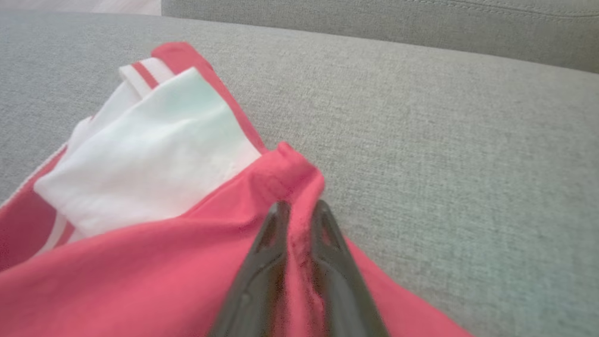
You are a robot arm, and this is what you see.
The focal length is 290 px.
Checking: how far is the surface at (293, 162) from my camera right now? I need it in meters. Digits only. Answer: 0.103
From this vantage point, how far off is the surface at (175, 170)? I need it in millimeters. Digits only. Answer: 100
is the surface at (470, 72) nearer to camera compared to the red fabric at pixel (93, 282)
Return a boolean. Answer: False
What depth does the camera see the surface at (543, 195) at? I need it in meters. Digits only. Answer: 0.113
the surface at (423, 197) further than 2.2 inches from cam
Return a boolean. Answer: True
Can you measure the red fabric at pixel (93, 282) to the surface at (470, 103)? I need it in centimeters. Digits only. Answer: 17.3
